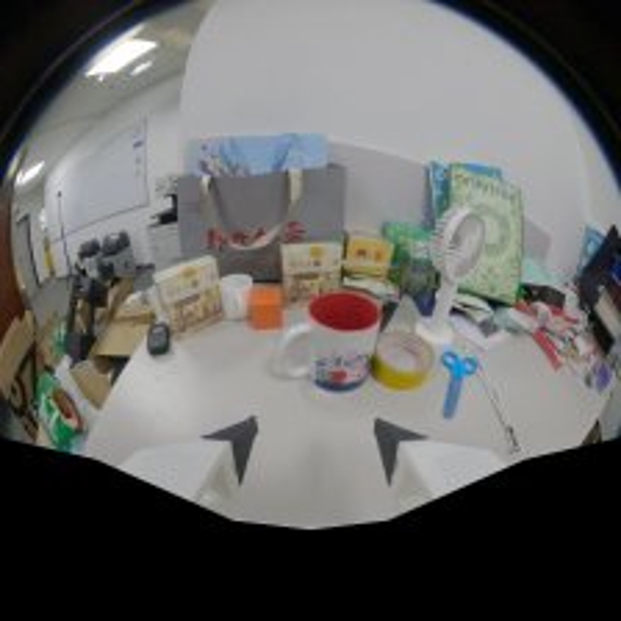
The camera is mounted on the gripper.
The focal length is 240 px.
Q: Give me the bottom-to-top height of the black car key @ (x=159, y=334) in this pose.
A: 2.1 centimeters.
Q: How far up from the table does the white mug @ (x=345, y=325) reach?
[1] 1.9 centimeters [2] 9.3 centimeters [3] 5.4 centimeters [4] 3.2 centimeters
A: 2
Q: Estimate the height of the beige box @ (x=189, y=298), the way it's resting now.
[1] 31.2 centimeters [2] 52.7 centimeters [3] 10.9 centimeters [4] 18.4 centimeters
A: 3
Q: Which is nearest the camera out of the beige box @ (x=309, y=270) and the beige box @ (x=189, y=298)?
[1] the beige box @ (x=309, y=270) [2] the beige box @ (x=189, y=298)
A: 2
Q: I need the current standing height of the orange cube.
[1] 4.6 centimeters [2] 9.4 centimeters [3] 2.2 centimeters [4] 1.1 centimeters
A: 1
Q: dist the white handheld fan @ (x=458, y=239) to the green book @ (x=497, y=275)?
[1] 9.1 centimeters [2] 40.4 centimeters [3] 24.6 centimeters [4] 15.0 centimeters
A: 3
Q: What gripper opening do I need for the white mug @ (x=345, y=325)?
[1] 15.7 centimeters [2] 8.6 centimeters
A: 2
